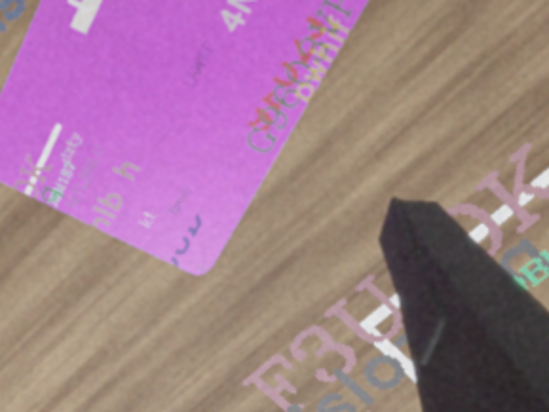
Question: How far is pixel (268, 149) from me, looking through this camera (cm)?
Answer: 12.0

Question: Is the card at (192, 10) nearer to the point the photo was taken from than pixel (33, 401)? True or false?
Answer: True

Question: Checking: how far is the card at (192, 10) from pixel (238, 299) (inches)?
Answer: 2.4

